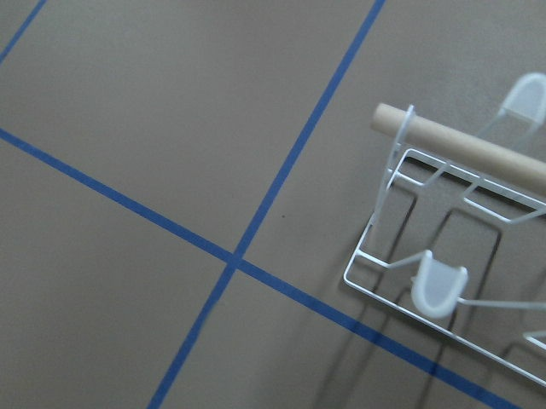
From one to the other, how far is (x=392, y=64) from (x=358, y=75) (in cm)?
3.5

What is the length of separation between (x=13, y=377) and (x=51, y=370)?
0.040 metres

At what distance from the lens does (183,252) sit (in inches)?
14.58

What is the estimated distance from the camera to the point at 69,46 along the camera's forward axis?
0.474 meters

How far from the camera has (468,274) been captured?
32.0 cm

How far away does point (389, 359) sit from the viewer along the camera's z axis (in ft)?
1.027

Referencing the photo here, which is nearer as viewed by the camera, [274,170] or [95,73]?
[274,170]

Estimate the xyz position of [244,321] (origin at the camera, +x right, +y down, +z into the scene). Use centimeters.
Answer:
(-2.6, 10.3, 34.2)

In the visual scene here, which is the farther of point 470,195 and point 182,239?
point 182,239

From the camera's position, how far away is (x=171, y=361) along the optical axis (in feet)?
1.124

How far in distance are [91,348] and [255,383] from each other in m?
0.155

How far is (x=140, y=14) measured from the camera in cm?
46.9

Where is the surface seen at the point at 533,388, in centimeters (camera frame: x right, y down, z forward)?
(19.2, 13.8, 29.0)

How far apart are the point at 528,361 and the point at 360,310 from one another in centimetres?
12.8

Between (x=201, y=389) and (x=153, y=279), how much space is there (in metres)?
0.106

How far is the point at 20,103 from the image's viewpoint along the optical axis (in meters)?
0.461

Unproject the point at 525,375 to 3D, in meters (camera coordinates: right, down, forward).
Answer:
(0.187, 0.128, 0.292)

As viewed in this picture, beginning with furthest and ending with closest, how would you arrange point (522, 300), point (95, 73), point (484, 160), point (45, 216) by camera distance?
point (95, 73) → point (45, 216) → point (522, 300) → point (484, 160)

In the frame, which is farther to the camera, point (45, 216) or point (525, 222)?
point (45, 216)

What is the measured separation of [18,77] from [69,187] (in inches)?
6.92

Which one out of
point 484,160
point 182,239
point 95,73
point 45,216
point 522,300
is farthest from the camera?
point 95,73

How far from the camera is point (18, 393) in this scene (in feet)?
1.172

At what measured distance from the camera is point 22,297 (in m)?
0.386
